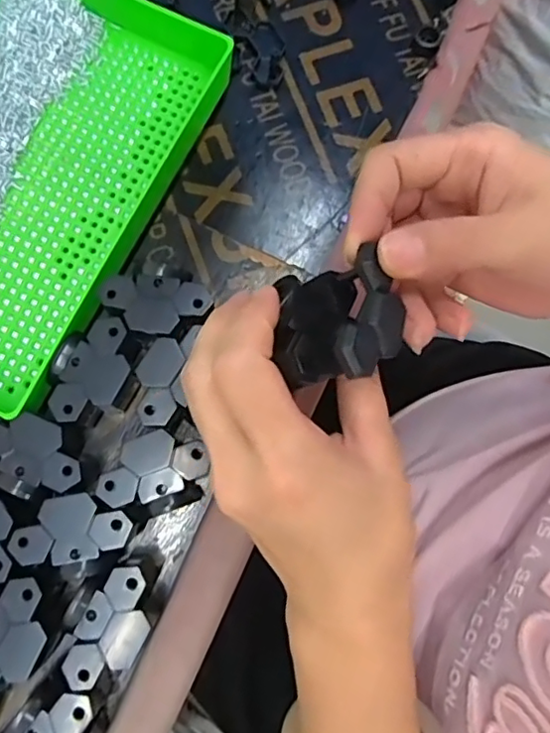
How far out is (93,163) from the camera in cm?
33.2

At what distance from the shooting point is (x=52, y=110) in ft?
1.095

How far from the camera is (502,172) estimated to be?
9.16 inches

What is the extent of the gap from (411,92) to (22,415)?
0.304 meters

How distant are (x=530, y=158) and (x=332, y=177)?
0.147 metres

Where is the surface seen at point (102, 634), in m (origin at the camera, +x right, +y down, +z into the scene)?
(-0.082, 0.123, 0.262)

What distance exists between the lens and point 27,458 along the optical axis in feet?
0.898

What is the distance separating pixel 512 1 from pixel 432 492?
0.685 metres

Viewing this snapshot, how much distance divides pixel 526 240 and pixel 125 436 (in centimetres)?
21.9

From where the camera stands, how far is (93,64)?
1.118ft

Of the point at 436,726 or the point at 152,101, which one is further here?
the point at 152,101

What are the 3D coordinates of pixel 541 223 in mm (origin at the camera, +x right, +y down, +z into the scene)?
(98, -54, 229)

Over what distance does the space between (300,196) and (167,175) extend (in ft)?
0.267

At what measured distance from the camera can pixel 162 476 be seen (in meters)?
0.280

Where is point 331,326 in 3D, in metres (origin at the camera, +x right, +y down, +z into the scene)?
(0.020, -0.016, 0.236)

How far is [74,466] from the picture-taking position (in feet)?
0.901

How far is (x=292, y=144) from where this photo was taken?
36.0cm

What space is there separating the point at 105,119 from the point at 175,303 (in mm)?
134

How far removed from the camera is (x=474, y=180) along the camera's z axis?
0.783 ft
